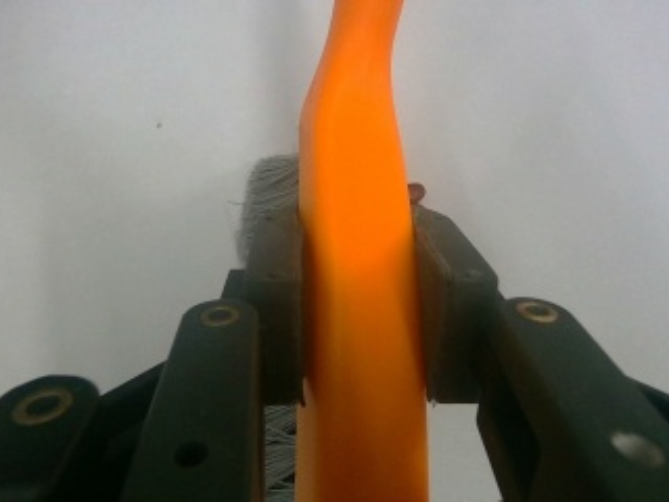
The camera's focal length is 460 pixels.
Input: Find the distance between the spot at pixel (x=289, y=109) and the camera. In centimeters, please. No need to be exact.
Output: 17 centimeters
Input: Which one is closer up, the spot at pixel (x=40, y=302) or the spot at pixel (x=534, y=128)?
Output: the spot at pixel (x=40, y=302)
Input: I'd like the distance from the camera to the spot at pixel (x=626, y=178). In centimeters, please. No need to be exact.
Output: 18 centimeters
